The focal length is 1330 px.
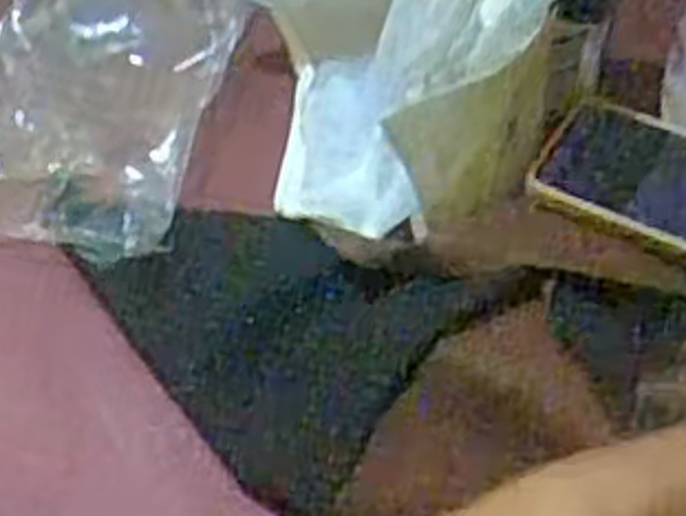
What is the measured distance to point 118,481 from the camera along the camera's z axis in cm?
65.4

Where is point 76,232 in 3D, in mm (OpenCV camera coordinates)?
(-150, -14, 737)

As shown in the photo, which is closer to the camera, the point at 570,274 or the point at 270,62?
the point at 570,274

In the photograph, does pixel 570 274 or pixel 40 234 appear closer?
pixel 570 274

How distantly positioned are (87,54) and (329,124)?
0.533ft

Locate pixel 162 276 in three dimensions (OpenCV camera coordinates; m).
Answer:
(-0.098, 0.010, 0.713)

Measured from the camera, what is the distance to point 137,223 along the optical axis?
0.731 m

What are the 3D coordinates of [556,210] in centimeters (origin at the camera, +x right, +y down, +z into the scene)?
(10.8, -2.4, 68.2)

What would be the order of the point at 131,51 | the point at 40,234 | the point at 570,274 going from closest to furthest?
1. the point at 570,274
2. the point at 40,234
3. the point at 131,51

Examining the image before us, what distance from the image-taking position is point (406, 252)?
2.268 feet

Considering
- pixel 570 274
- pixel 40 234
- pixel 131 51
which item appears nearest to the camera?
pixel 570 274

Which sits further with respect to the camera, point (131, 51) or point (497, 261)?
point (131, 51)

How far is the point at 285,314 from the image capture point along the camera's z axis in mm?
681

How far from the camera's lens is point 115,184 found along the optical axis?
739 mm

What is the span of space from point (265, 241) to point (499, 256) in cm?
13.5

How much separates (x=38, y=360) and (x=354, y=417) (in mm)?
177

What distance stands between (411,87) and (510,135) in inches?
2.46

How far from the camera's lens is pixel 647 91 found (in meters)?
0.807

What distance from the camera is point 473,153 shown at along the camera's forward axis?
69.4 centimetres

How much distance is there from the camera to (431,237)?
2.265 ft

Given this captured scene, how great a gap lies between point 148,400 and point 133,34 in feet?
0.901

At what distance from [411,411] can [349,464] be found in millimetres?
39

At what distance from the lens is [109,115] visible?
0.781m
